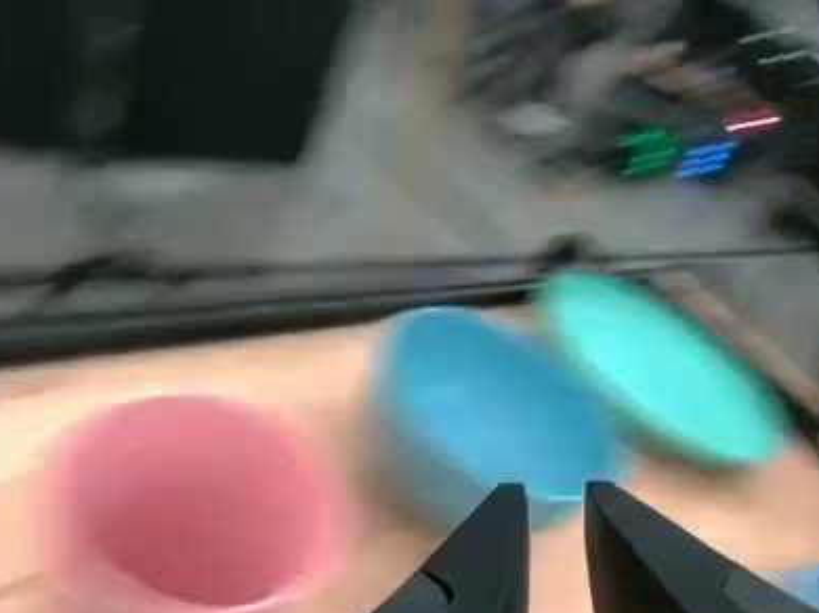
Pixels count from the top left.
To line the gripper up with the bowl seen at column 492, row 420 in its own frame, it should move 0.007 metres to the left and 0.117 metres down.
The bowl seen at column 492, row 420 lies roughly 0.333 metres from the fingertips.
